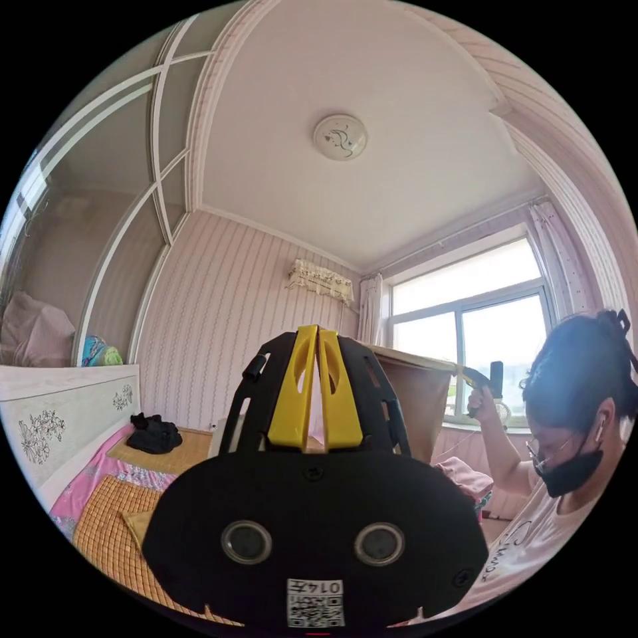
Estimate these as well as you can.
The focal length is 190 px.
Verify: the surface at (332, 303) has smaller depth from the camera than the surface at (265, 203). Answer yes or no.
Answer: No.
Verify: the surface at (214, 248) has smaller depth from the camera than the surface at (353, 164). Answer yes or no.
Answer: No.
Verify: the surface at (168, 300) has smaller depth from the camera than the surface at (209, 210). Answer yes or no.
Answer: Yes.
